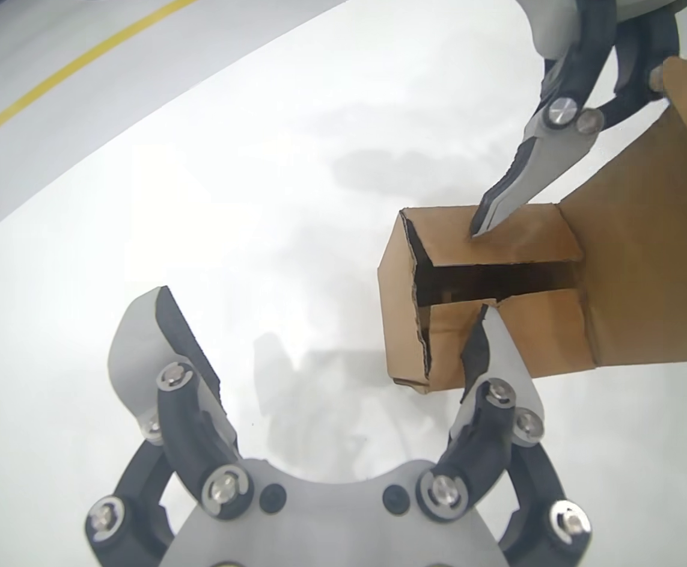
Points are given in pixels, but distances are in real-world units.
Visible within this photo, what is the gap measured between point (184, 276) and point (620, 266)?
0.251 m

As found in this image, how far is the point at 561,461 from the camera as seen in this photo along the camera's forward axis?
176 millimetres

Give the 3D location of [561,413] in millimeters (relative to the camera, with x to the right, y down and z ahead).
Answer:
(146, 87, 185)

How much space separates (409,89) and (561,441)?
0.305m

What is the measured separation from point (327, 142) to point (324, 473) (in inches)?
9.81

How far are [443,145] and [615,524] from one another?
30.2cm

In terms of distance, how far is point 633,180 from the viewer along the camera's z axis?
4.22 inches

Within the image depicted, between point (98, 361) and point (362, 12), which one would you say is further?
point (362, 12)

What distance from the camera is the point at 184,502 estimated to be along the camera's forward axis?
0.540ft

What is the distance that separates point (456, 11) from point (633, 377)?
0.379 m

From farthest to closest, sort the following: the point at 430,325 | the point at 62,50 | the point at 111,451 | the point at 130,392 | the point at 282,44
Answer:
the point at 62,50
the point at 282,44
the point at 111,451
the point at 430,325
the point at 130,392

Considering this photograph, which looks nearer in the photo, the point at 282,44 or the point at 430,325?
the point at 430,325

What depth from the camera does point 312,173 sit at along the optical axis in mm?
238

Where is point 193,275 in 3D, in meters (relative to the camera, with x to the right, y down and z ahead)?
(-0.111, -0.006, 0.210)

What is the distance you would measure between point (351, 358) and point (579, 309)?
0.129m

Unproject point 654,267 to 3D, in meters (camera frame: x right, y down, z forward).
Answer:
(0.116, -0.006, 0.102)

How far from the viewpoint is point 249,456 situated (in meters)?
0.175

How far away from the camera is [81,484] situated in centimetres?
16.6

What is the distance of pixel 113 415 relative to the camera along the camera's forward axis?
0.590 ft

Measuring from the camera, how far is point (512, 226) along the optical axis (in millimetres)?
139

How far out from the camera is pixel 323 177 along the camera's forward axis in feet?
0.777

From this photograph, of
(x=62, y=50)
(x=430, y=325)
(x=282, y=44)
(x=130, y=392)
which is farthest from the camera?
(x=62, y=50)

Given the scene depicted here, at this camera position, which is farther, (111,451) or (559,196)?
(559,196)
